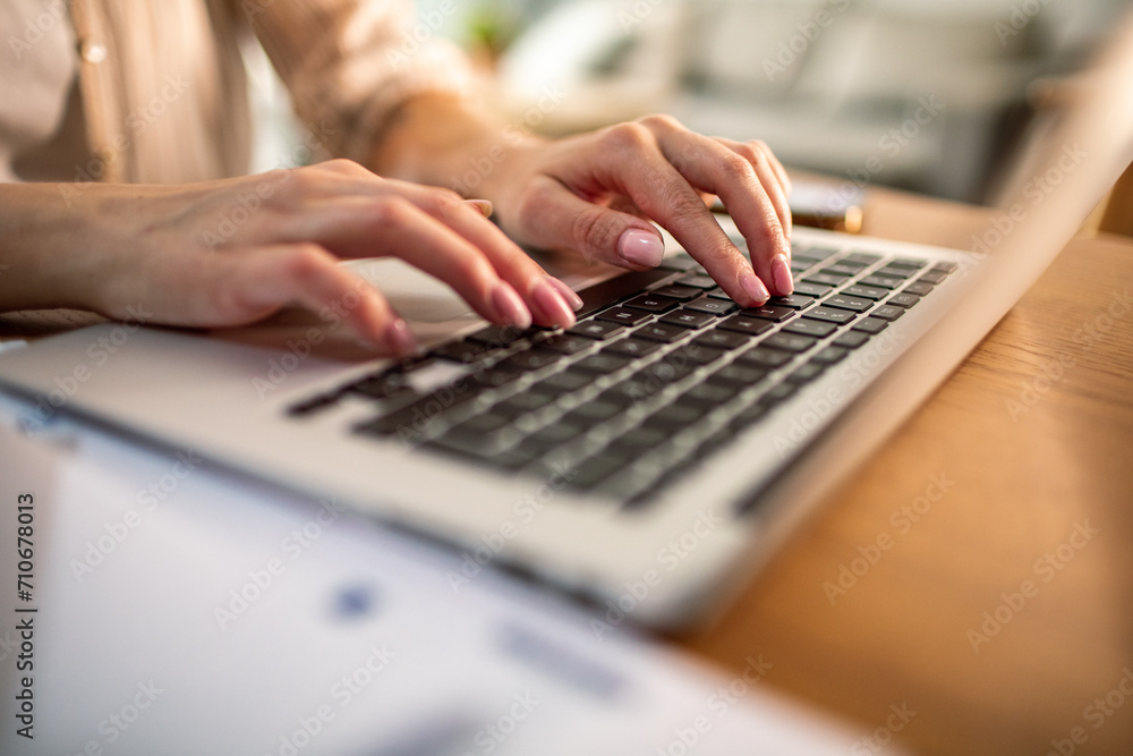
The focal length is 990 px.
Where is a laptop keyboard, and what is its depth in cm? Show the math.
Pixel: (638, 373)
Opposite edges: (294, 414), (951, 269)
Size in the image = sqrt((951 - 294)**2 + (414 - 269)**2) = 673 px
True size ~ 24.0 cm
Depth = focal length * true size / size in the image = 990 * 24.0 / 673 = 35.3 cm
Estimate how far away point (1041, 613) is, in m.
0.295
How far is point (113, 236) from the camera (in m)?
0.426
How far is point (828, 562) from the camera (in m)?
0.303
